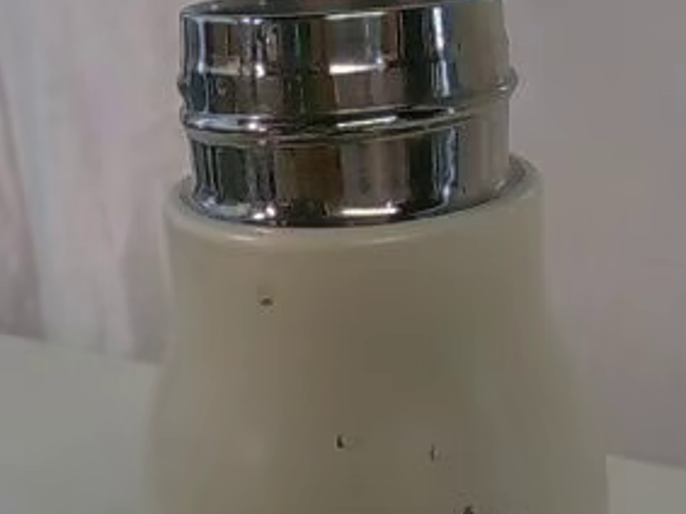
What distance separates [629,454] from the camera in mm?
495

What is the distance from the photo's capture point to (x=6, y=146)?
635 mm

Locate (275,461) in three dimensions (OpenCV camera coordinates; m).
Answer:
(-0.008, 0.025, 0.115)

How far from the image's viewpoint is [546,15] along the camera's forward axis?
1.483 ft

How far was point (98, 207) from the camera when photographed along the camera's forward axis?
61.3 centimetres

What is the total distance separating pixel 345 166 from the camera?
0.108 m

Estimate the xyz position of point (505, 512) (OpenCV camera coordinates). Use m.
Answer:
(0.021, 0.033, 0.119)

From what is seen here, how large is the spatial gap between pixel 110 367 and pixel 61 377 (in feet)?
0.097

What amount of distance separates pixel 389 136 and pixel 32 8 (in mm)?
538

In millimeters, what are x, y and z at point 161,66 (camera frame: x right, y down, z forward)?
(-104, -108, 559)

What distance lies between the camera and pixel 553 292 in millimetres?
489

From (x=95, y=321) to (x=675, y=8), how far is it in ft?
1.343

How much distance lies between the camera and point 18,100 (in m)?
0.619

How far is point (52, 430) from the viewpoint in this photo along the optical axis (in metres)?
0.508

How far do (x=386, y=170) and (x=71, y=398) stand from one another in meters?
0.474

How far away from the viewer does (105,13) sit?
567 millimetres

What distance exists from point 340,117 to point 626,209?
378 millimetres

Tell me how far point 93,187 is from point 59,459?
0.198 meters
